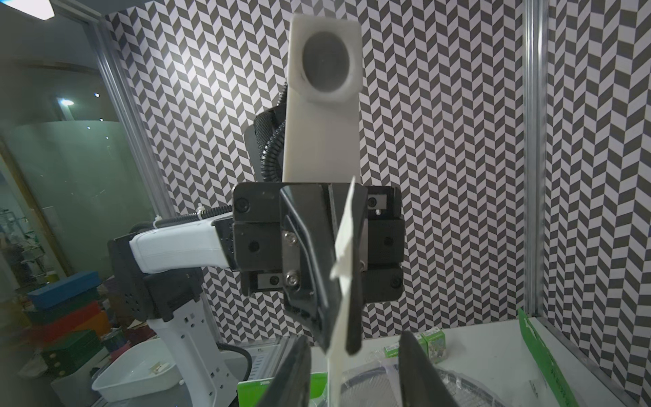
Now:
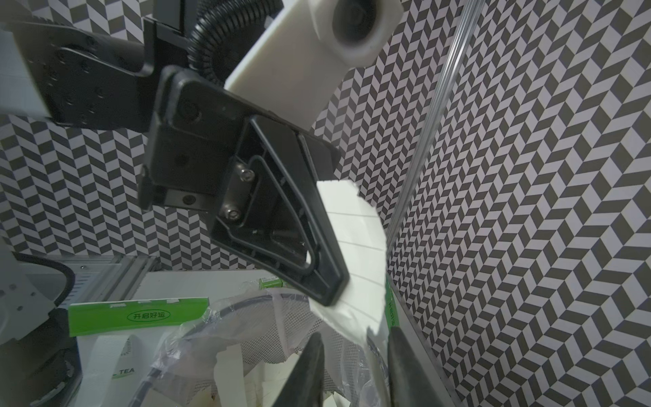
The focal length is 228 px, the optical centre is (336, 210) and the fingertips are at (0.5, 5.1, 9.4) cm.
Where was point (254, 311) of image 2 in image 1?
[370, 387]
